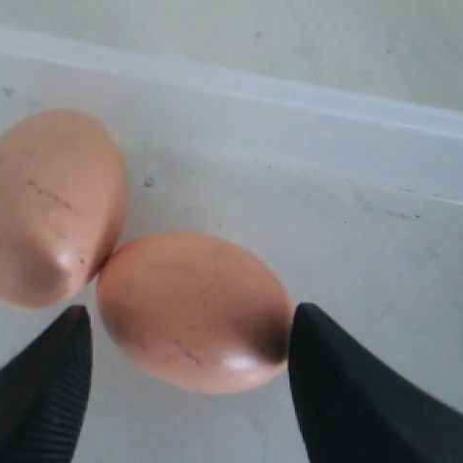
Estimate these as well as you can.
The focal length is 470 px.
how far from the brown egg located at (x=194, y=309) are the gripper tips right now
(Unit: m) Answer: 0.009 meters
